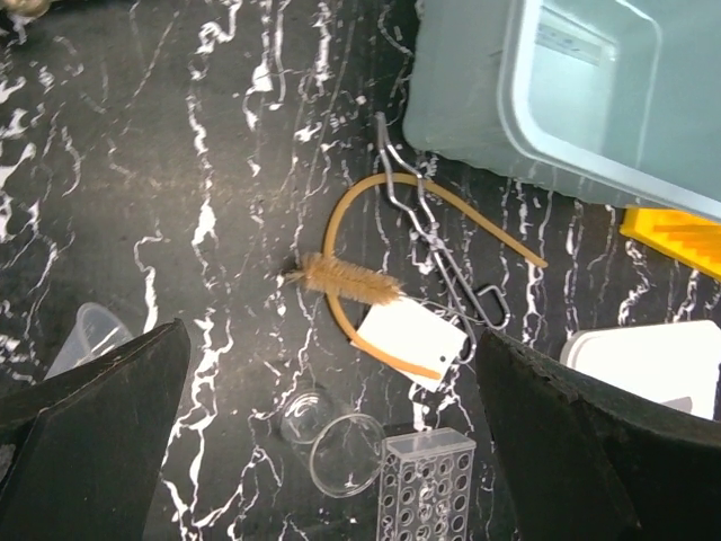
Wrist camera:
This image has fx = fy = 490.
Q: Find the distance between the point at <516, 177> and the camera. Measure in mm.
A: 449 mm
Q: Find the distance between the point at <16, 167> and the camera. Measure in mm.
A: 273 mm
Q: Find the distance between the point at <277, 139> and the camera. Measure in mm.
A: 349 mm
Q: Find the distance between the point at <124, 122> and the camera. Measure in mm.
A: 299 mm
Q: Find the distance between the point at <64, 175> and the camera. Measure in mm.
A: 285 mm
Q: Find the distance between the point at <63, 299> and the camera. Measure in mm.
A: 291 mm
